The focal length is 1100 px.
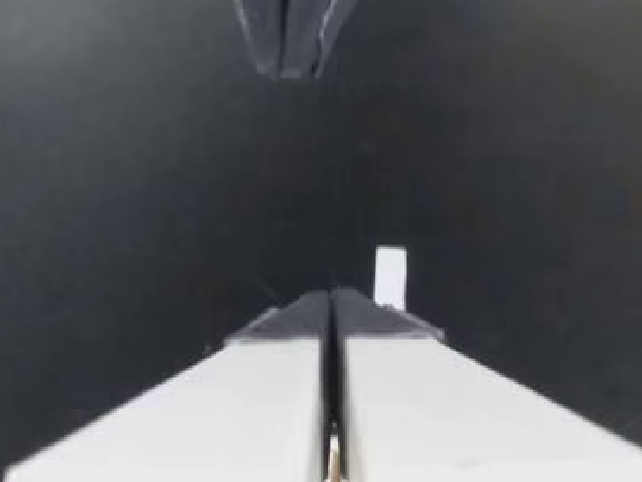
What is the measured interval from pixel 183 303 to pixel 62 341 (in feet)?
0.129

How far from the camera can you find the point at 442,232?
1.194ft

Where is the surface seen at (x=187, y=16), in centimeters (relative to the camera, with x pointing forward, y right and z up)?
(40.2, -4.8, 8.1)

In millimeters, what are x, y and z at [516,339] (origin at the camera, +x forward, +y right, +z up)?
(347, 62, -31)

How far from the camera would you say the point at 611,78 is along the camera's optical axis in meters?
0.392

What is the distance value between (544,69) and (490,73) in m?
0.019

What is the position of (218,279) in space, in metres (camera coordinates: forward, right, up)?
(0.356, -0.033, -0.012)

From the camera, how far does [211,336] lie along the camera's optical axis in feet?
1.138

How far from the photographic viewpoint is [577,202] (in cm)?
36.9

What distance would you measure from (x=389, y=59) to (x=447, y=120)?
0.032 meters

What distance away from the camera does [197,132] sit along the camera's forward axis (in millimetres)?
380

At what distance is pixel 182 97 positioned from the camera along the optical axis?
38.7cm

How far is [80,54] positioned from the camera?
1.294 ft

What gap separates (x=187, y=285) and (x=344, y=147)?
0.073 metres

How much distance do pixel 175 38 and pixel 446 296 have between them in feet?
0.448

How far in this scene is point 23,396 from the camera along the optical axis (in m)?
0.338

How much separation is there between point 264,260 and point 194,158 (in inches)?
1.80

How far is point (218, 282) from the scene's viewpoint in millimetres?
355
